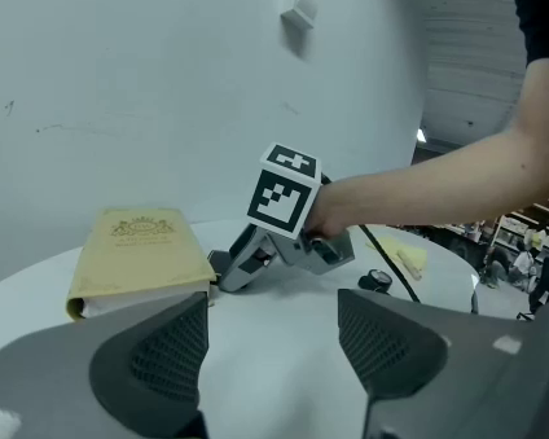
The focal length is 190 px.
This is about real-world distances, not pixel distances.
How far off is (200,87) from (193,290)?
0.355 metres

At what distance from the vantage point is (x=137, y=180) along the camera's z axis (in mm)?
315

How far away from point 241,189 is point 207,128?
0.562 ft

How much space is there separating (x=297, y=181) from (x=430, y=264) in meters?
0.550

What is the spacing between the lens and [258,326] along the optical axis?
22.4 cm

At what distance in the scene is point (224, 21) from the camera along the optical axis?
272 millimetres

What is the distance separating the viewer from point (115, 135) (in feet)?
0.848

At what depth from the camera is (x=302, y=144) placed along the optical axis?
0.562 metres

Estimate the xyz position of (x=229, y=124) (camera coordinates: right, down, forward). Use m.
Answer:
(-0.098, -0.205, 0.390)

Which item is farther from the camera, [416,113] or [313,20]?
[416,113]

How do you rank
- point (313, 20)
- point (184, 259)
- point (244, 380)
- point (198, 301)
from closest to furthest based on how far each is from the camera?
point (198, 301), point (244, 380), point (184, 259), point (313, 20)

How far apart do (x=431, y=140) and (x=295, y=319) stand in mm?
5805

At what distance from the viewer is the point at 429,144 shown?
3885 mm

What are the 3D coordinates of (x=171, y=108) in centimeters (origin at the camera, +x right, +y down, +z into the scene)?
(-19.1, -20.2, 30.0)

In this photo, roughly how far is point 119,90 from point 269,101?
326 millimetres

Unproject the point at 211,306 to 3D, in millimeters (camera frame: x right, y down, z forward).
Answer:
(-79, 111, 235)

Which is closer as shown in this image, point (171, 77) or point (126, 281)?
point (126, 281)

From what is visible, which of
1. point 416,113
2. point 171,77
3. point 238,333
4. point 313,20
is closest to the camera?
point 238,333

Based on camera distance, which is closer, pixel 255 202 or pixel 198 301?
pixel 198 301

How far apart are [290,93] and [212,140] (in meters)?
0.254

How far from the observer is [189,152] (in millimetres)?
359

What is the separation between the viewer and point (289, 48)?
15.38 inches

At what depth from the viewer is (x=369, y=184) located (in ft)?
0.607
